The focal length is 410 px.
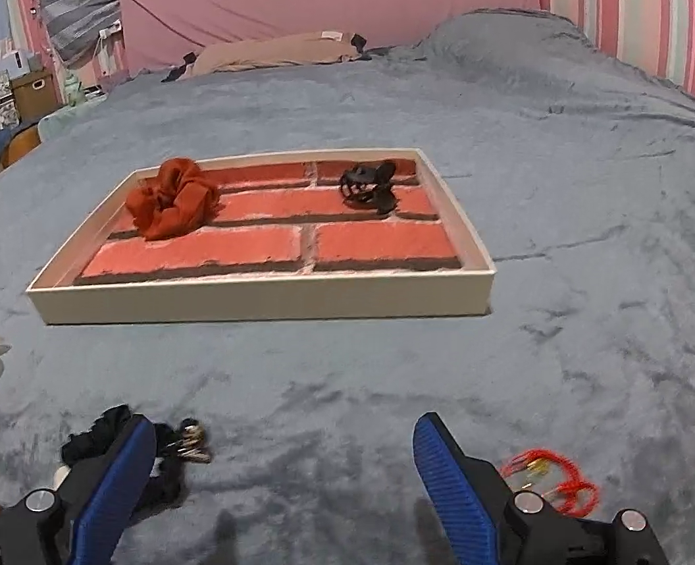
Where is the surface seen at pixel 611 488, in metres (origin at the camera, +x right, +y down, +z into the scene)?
(0.143, 0.099, 0.159)

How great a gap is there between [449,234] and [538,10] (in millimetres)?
1881

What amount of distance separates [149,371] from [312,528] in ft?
0.444

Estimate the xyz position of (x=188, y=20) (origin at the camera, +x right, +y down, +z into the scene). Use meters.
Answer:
(-0.654, -1.213, 1.466)

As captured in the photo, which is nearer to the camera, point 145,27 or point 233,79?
point 233,79

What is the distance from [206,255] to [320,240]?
0.095 meters

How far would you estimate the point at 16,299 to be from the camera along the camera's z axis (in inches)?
10.90

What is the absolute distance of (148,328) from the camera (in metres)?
0.248

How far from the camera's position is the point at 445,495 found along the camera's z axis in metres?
0.089

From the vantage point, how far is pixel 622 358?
22.6 centimetres

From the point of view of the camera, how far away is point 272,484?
165 millimetres

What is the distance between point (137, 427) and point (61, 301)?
0.676 ft

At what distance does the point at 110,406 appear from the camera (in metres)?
0.195

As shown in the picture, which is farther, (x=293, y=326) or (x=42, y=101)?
(x=42, y=101)

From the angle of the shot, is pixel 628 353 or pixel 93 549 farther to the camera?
pixel 628 353

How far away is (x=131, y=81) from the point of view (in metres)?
1.363

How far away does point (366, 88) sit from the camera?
2.898ft

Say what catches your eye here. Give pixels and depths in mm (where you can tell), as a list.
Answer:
- black scrunchie [103, 433]
- tray [261, 299]: 244 mm
